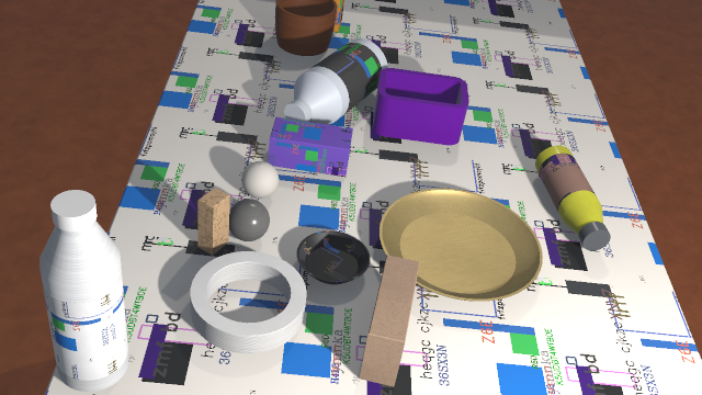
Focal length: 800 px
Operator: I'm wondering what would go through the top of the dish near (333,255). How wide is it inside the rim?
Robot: ~6.9 centimetres.
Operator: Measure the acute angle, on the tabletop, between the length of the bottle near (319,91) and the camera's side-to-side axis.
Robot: ~58°.
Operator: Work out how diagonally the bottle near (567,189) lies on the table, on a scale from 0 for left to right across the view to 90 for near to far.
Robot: ~82°.
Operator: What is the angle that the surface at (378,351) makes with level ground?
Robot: ~90°.
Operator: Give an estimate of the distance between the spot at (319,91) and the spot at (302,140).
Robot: ~8.1 centimetres.
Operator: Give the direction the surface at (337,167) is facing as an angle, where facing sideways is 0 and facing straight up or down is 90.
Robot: ~0°.
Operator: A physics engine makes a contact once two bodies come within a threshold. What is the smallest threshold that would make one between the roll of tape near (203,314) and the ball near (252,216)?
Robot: ~2.6 centimetres.
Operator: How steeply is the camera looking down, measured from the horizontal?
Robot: ~39°.
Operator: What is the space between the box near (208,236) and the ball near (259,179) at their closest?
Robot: ~6.2 centimetres.
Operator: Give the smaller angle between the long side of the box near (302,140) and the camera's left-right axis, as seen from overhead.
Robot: ~5°.
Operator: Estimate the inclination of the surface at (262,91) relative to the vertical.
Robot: ~90°.
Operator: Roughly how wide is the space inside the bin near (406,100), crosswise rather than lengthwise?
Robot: ~5.7 centimetres.
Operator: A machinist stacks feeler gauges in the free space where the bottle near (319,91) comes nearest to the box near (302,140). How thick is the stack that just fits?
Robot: ~0.8 centimetres.
